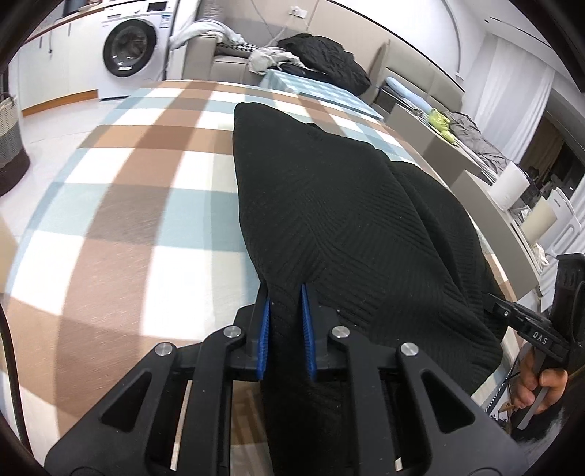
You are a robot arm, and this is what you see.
> Which sits in front relative to the camera, pixel (399, 54) or pixel (202, 149)?
Pixel (202, 149), by the look of it.
> Quick check: how far is pixel (202, 149) from pixel (394, 66)?
Straight line: 10.8 ft.
> Length of the straight line joining pixel (399, 54) and pixel (325, 62)?
~5.6 ft
> In the actual world, pixel (363, 90) is how far from pixel (475, 215)?
5.8 ft or so.
